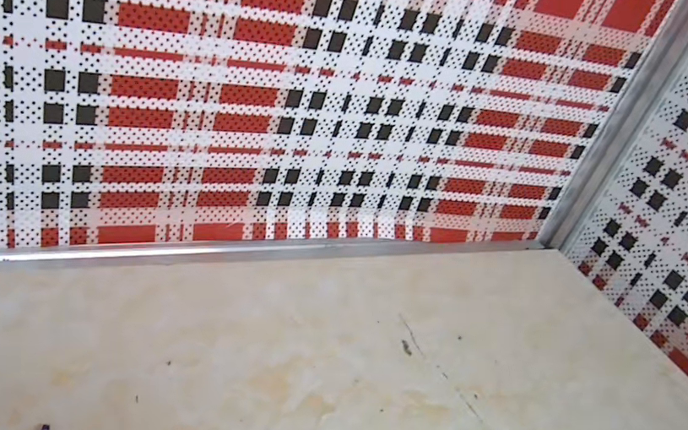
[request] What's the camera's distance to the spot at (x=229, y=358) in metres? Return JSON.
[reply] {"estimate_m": 0.534}
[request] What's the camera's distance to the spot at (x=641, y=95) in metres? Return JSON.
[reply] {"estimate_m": 0.865}
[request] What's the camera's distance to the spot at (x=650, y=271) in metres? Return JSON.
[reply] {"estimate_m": 0.878}
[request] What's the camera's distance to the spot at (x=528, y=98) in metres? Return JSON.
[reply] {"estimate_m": 0.802}
